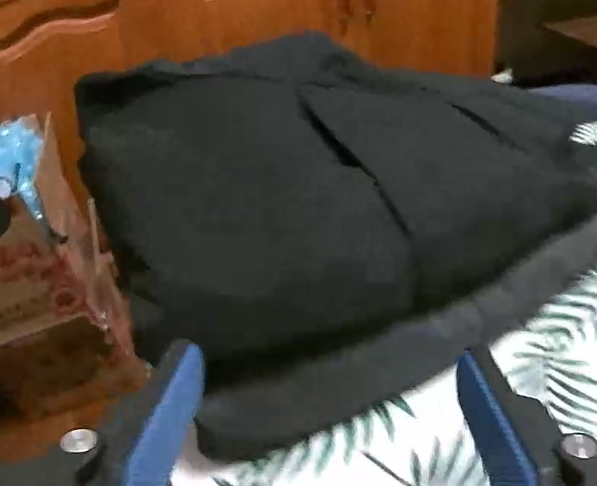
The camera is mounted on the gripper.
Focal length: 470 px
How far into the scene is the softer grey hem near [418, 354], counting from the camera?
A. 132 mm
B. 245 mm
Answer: B
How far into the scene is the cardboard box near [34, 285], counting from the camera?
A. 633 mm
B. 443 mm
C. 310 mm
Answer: A
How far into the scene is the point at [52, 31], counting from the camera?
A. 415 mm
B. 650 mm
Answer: B
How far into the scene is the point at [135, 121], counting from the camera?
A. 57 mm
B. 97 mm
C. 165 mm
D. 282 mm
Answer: D
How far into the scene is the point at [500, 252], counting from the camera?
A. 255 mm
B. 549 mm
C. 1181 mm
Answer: A
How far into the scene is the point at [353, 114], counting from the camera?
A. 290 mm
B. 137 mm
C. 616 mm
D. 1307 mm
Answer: A
